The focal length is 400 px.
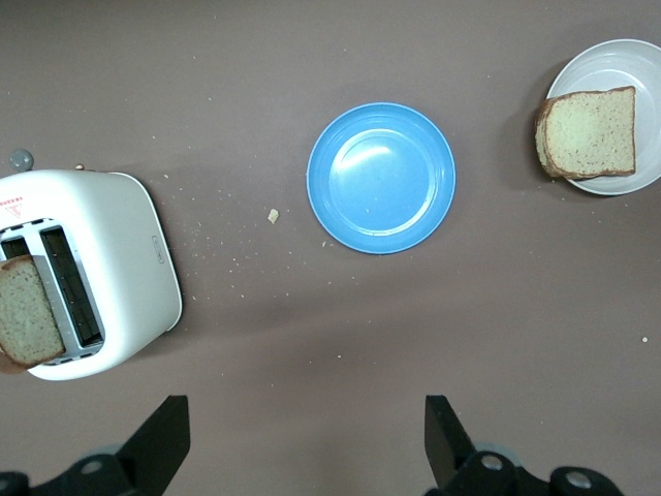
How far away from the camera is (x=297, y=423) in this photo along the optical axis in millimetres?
603

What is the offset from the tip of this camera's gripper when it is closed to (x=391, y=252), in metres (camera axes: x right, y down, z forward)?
(0.090, -0.062, 0.388)

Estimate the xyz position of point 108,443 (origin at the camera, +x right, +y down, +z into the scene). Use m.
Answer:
(-0.344, 0.293, 0.607)

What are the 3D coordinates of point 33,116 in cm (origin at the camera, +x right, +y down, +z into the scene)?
(-40.9, -18.5, 54.0)

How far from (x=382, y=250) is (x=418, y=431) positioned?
286mm

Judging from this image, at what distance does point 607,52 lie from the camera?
0.525 meters

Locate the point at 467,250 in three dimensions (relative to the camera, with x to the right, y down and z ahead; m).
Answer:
(0.190, -0.002, 0.569)

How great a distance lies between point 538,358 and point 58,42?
2.630 ft

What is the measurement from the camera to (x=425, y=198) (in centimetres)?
54.8

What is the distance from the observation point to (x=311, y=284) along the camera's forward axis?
574mm

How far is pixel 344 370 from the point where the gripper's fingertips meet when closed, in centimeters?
44.3

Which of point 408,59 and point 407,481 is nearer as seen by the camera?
point 408,59

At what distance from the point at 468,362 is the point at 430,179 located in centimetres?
27.5

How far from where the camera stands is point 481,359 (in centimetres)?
59.0

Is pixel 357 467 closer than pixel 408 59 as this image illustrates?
No

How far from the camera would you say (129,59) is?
531 mm

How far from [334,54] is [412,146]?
0.161m

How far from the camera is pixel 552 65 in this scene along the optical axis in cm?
53.7

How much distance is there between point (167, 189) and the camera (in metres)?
0.555

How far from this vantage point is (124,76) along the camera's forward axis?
1.752 feet

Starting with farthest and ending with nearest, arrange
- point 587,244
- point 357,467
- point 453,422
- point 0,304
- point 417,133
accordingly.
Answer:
point 357,467, point 587,244, point 417,133, point 0,304, point 453,422

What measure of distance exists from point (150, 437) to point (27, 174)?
398mm

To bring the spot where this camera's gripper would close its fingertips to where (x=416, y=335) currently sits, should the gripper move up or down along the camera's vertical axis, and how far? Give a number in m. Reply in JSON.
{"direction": "down", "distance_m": 0.059}

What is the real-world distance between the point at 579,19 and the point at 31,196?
0.692 meters

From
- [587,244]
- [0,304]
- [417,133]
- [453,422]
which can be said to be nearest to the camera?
[453,422]

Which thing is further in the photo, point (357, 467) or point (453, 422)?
point (357, 467)

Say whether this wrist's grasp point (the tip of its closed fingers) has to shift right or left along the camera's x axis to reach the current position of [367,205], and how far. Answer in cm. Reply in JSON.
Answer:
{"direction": "right", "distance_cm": 5.6}
